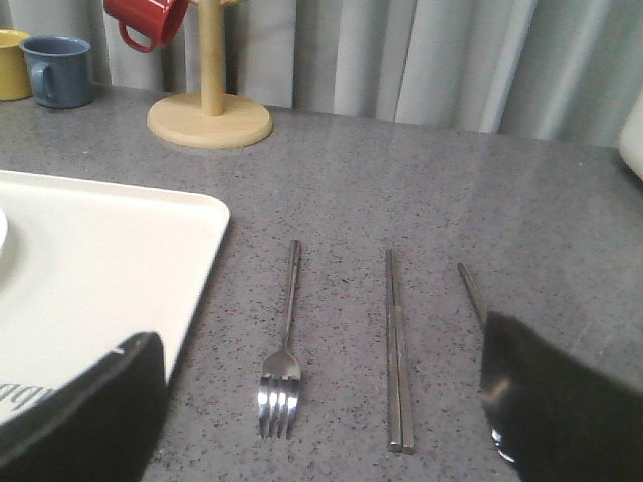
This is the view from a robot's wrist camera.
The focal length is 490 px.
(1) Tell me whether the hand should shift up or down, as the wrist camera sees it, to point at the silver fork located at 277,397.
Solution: down
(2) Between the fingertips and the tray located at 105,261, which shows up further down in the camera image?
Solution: the fingertips
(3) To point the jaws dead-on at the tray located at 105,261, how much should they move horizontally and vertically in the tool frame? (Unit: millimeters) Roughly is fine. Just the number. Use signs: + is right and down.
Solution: [-168, 86]
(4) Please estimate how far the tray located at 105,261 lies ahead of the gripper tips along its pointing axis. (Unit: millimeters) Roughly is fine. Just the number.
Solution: 249
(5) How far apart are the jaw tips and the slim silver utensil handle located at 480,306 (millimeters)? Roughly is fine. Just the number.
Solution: 294
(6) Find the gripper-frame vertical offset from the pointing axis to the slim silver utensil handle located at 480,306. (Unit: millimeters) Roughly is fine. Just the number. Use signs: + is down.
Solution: 119
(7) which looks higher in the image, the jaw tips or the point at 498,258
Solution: the point at 498,258
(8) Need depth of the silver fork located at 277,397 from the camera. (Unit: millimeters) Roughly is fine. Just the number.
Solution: 298
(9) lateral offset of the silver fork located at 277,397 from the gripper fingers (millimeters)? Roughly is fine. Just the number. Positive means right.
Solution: -28
